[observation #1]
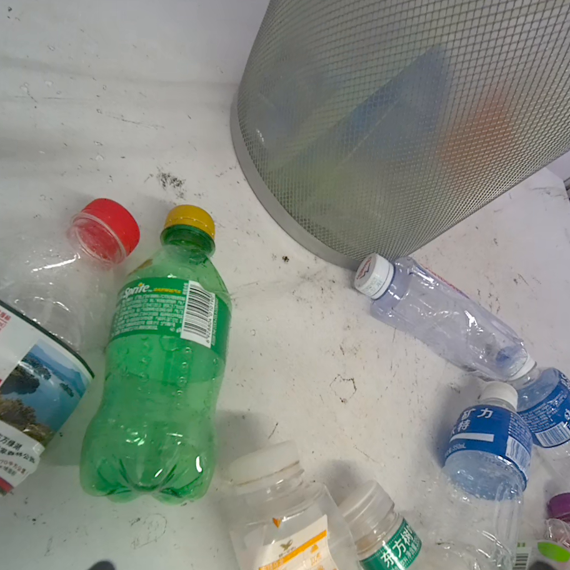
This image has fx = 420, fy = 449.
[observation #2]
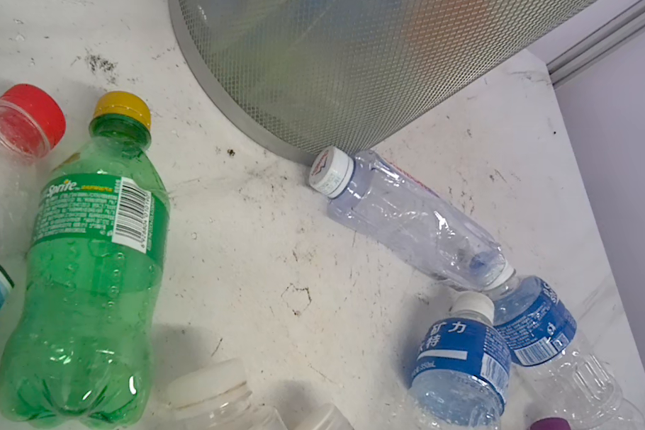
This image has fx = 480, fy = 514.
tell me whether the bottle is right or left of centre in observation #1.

left

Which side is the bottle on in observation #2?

left

